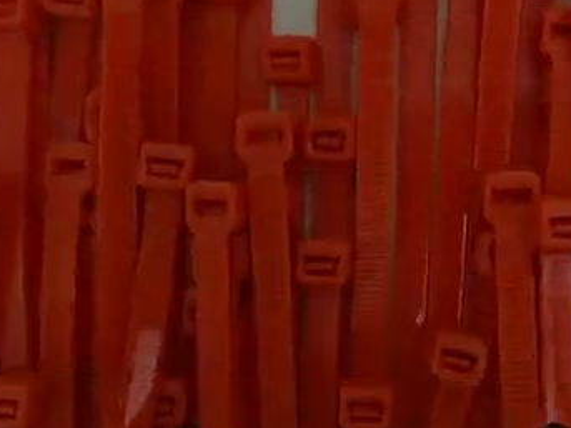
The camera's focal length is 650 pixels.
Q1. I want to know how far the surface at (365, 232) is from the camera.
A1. Around 10.9 centimetres.

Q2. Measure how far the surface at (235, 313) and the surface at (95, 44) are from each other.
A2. The distance is about 5.2 centimetres.

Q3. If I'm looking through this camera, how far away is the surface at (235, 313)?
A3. 11.0 centimetres from the camera.

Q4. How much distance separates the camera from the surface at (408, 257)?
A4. Estimated at 10.7 centimetres.

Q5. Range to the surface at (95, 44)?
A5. Maybe 11.8 centimetres.

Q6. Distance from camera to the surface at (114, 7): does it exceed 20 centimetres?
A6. No.

